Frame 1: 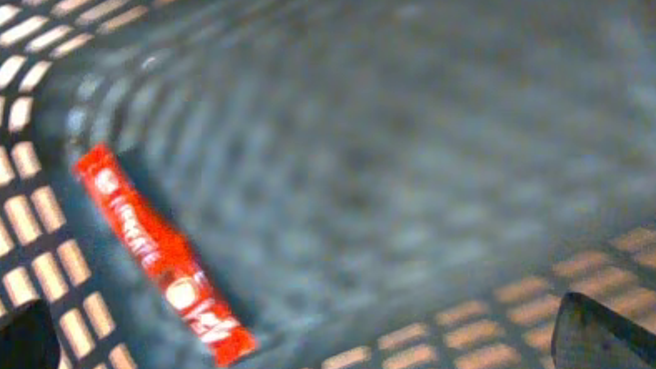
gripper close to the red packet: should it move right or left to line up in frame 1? Left
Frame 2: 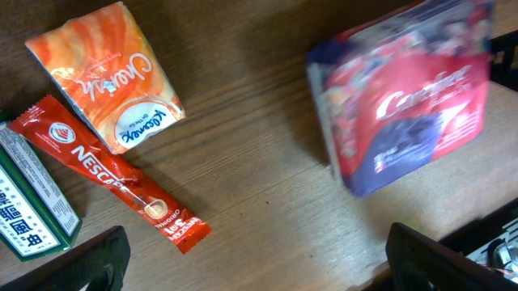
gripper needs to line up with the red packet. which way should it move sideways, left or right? Left
